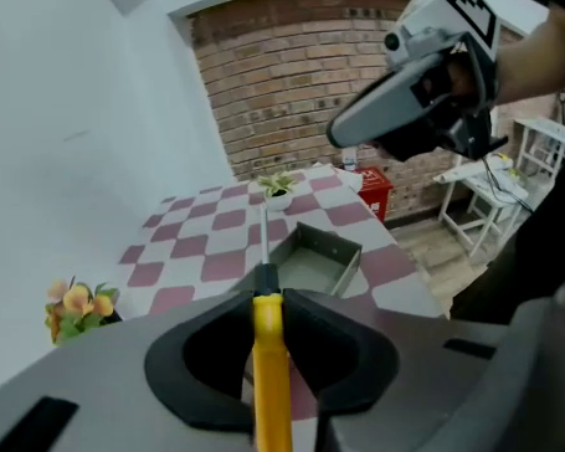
[request] From the camera, how far is the surface at [189, 81]?
Options: 52.3 cm | 13.6 cm | 26.7 cm
[reply] 52.3 cm
[request] I'd like the distance from the camera to the surface at [369, 67].
Options: 30.5 cm | 64.4 cm | 44.4 cm | 93.6 cm
[reply] 64.4 cm
[request] Of the surface at [420, 255] and the surface at [196, 199], which has the smaller depth?
Options: the surface at [420, 255] | the surface at [196, 199]
[reply] the surface at [196, 199]
[request] Tell me the distance between the camera and the surface at [147, 297].
Options: 42.7 cm | 28.1 cm
[reply] 28.1 cm
[request] Please estimate how far the surface at [147, 297] lies from the surface at [386, 270].
Options: 86.8 cm | 40.1 cm | 18.5 cm | 8.5 cm
[reply] 40.1 cm
[request] what is distance of the surface at [229, 135] to the camera
Options: 48.9 cm | 30.7 cm | 77.8 cm
[reply] 77.8 cm
